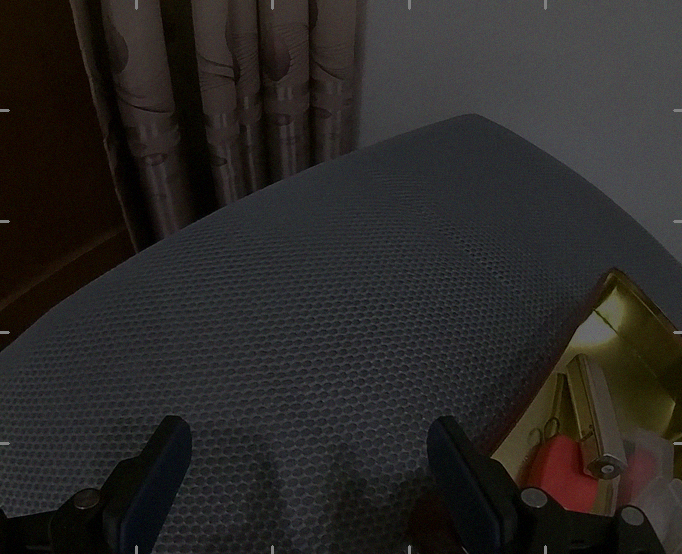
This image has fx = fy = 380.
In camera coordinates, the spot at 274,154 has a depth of 66 cm.
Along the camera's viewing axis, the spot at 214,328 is 23 cm out.
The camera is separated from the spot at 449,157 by 38 cm.
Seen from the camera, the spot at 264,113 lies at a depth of 61 cm.
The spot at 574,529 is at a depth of 6 cm.
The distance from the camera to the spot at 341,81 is 59 cm.
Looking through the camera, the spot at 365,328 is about 24 cm away.
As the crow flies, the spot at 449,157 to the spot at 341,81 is 31 cm.
